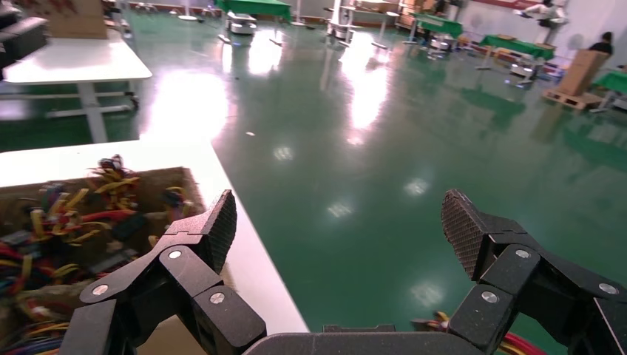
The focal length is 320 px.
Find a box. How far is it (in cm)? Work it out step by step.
Pixel: (588, 62)
Endpoints: (571, 65), (593, 78)
Size in pixels = sqrt((593 - 571)**2 + (78 - 65)**2) = 26 px
Physical size ~ 34.6 cm
Distance = focal length * physical size / size in pixels = 320 * 34.6 / 26 = 425.8 cm
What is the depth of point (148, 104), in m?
2.747
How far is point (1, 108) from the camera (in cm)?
233.3
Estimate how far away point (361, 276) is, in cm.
156.7
